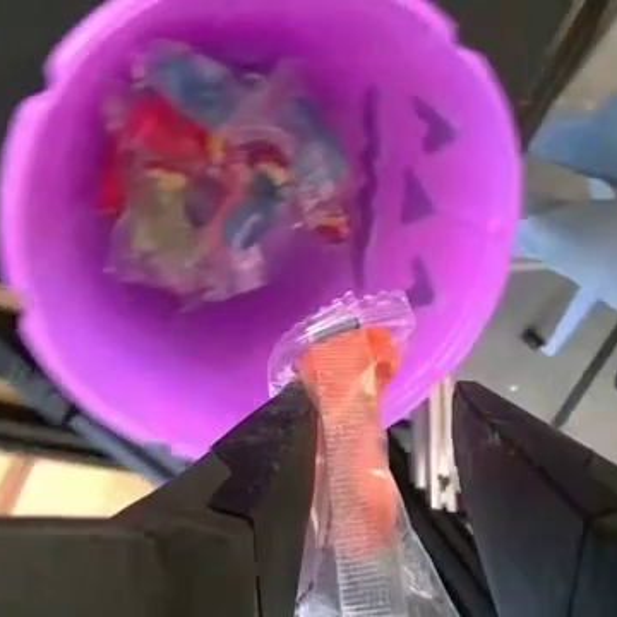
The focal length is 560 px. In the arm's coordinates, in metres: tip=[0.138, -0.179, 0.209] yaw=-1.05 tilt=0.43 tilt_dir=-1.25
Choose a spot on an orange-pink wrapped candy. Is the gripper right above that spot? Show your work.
Orange-pink wrapped candy: pixel (353, 412)
Where the gripper would land: (199, 204)
Offset right in the picture: about -0.008 m, after correcting for the viewing angle (in raw pixels, the point is right of the landing spot)
Offset up in the picture: about 0.001 m
Picture right, in the arm's axes = (cos(yaw), sin(yaw)) = (cos(-1.05), sin(-1.05)) = (0.498, -0.867)
Picture up, in the arm's axes = (-sin(yaw), cos(yaw)) = (0.867, 0.498)
Move = offset right * picture right + offset up * picture up = -0.008 * (0.498, -0.867) + 0.001 * (0.867, 0.498) = (-0.003, 0.007) m
New position = tip + move = (0.138, -0.179) + (-0.003, 0.007) = (0.135, -0.172) m
Length of the move = sqrt((-0.003)^2 + 0.007^2) = 0.008 m
Lined up (within 0.02 m)? 0.008 < 0.02, so yes
